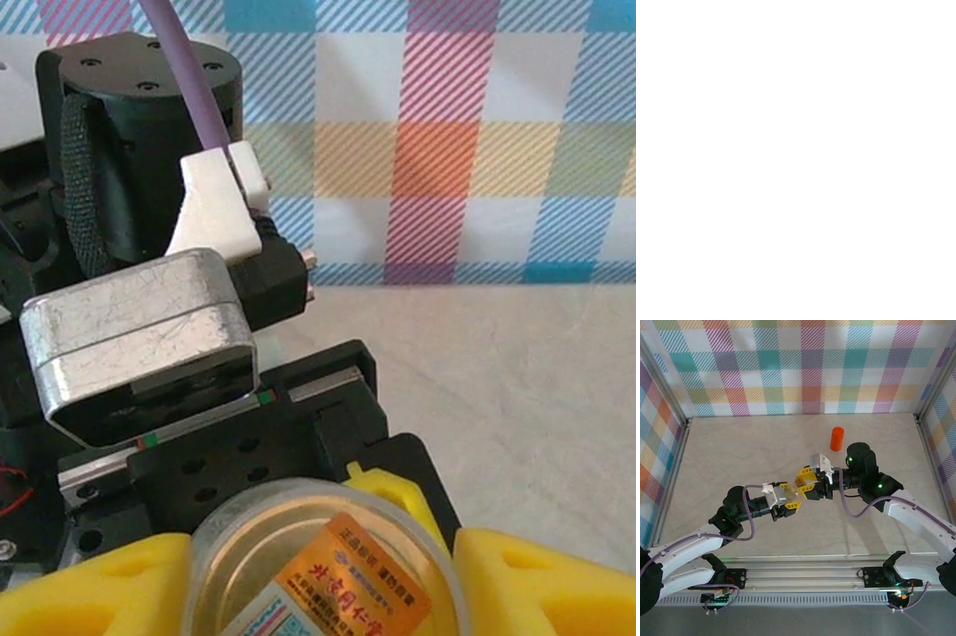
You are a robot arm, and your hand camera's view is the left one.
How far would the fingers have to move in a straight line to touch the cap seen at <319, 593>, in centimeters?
About 0.8 cm from the cap seen at <319, 593>.
